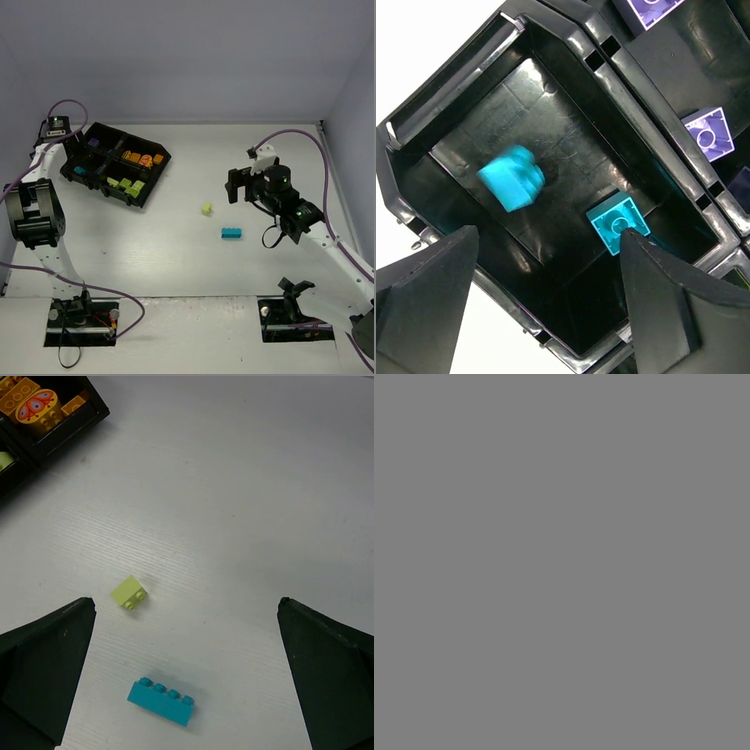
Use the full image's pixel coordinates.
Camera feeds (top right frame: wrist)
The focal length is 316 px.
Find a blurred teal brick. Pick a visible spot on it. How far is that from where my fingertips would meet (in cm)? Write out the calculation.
Where the fingertips would meet: pixel (545, 233), depth ≈ 14.9 cm
Blurred teal brick: pixel (511, 178), depth ≈ 17.9 cm
Ahead = object depth - fingertip depth = 17.9 - 14.9 = 3.0 cm
Right of the fingertips ≈ -2.1 cm
Down from the fingertips ≈ -2.8 cm
Distance = √(ahead² + right² + down²) = √(3.0² + (-2.1)² + (-2.8)²) = 4.6 cm
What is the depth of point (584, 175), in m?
0.226
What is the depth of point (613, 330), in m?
0.173
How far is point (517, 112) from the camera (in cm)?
21.1
